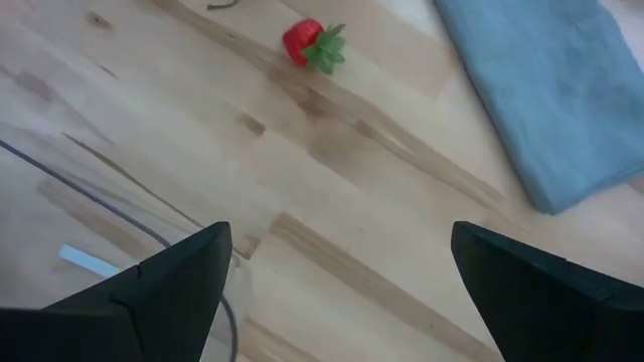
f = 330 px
real distance the strawberry near (313, 43) to point (38, 215): 0.231 metres
real distance the folded grey cloth near (564, 91) to point (39, 48): 0.401 metres
real distance point (460, 25) to point (493, 195): 0.133 metres
real distance point (589, 217) to point (226, 163): 0.278 metres
depth reading for the strawberry near (313, 43): 0.226 metres
point (38, 215) range from camera: 0.233 metres
the folded grey cloth near (564, 91) distance to camera: 0.250 metres
